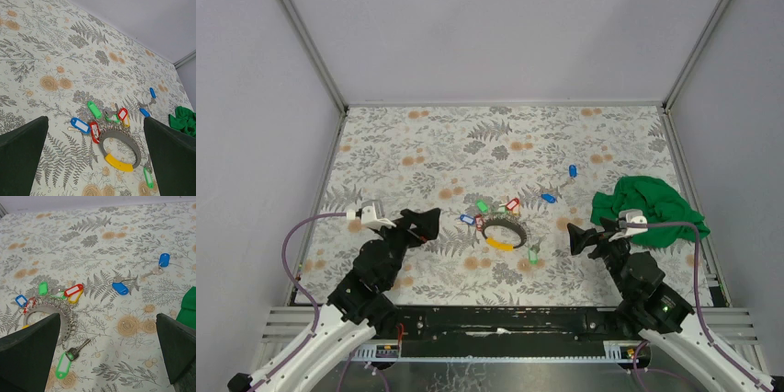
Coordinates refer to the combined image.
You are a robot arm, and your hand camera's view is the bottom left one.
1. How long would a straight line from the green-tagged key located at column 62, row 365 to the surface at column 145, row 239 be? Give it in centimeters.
37.7 cm.
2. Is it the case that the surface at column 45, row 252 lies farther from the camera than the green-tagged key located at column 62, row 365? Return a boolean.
True
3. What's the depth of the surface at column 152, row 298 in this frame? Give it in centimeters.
33.9 cm.
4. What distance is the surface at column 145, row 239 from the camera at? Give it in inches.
18.2 in.
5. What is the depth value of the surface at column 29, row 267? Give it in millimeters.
517 mm.
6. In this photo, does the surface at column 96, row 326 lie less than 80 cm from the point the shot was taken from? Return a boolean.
True
